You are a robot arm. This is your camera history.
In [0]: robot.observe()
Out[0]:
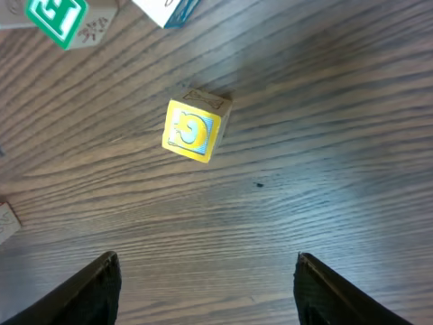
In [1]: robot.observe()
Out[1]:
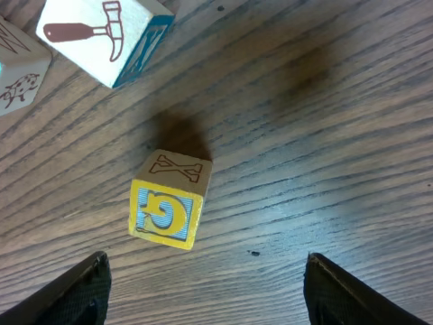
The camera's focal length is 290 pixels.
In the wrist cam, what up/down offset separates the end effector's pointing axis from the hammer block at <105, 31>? 7.0 cm up
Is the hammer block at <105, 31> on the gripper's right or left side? left
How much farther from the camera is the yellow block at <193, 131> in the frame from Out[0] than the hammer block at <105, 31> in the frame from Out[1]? 6.6 cm
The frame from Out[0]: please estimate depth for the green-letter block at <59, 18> approx. 15.0 cm
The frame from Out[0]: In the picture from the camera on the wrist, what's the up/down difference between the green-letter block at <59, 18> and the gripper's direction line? 7.6 cm up
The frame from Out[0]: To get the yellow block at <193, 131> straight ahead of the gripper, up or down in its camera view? up
